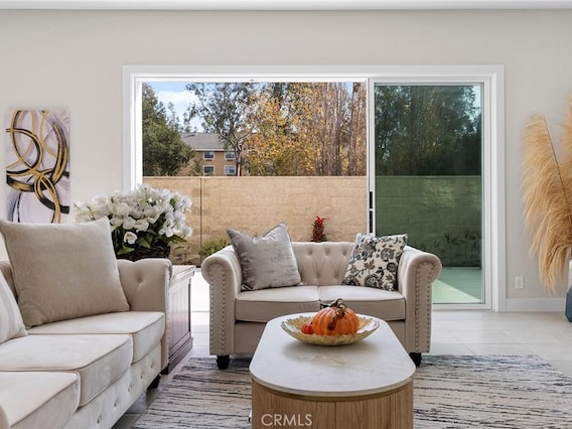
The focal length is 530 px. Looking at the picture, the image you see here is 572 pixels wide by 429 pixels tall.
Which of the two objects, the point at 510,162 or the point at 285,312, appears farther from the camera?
the point at 510,162

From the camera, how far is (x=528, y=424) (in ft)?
8.00

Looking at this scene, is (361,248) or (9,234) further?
(361,248)

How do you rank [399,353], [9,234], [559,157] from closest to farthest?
[399,353]
[9,234]
[559,157]

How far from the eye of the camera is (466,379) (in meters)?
3.11

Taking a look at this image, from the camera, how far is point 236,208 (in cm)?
876

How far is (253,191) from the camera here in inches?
345

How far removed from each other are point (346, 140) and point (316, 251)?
5195 mm

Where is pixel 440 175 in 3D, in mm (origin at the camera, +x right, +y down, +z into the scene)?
(1526, -383, 5213)

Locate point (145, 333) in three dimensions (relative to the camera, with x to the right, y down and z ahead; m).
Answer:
(-0.68, 0.58, 2.61)

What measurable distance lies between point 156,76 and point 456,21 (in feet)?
9.59

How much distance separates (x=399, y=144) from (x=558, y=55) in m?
1.73

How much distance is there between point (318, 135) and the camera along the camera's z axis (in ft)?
29.6

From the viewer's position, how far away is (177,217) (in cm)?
338

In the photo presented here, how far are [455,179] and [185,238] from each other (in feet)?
9.64

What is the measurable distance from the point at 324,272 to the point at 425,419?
164 centimetres

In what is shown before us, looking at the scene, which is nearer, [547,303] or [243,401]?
[243,401]

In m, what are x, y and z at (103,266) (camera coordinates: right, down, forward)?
(-0.97, 0.28, 2.85)

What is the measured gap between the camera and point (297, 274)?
12.7ft

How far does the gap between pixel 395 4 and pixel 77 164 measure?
3.36m

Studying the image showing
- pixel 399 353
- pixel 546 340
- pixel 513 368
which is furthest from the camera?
pixel 546 340

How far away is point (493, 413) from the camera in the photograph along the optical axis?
8.48 feet

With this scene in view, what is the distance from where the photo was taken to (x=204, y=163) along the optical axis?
907 centimetres
